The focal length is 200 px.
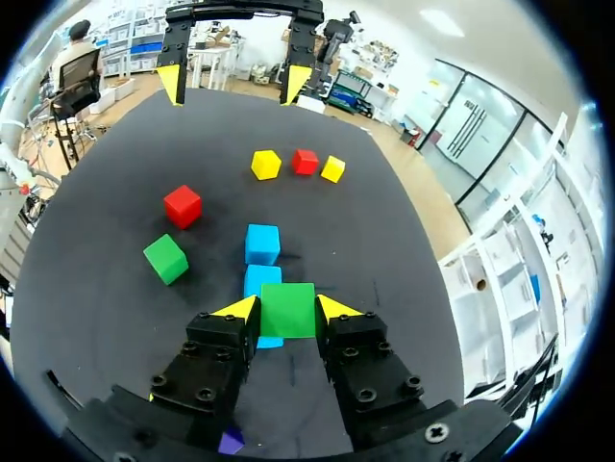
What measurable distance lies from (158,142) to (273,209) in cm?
23.7

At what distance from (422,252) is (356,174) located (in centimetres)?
19.9

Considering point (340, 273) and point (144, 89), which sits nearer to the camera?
point (340, 273)

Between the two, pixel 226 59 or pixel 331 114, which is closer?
pixel 226 59

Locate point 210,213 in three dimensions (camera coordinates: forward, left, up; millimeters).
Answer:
(226, 99, 13)

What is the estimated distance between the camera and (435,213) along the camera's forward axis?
2.091 metres

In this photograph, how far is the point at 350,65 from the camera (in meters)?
2.982

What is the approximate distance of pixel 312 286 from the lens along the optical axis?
0.106 metres

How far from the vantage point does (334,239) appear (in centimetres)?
26.4

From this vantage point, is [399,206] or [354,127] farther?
[354,127]

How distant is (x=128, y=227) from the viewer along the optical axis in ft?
0.570

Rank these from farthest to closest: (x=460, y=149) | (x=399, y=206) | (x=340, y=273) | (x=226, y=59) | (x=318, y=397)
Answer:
(x=460, y=149) → (x=226, y=59) → (x=399, y=206) → (x=340, y=273) → (x=318, y=397)

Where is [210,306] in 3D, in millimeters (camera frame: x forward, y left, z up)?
(165, 77, -75)

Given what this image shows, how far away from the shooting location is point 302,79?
0.133 metres

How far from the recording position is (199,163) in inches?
10.62

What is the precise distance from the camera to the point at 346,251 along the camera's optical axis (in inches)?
10.13

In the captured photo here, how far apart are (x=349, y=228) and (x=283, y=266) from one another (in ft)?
0.394

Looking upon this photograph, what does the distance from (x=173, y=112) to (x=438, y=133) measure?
15.059 ft

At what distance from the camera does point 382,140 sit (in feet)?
9.750

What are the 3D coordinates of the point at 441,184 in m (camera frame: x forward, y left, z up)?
(2.914, -2.645, 0.721)

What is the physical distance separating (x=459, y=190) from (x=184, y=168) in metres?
3.891

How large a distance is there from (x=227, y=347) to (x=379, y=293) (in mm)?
220

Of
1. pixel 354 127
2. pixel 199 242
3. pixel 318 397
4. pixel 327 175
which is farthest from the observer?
pixel 354 127
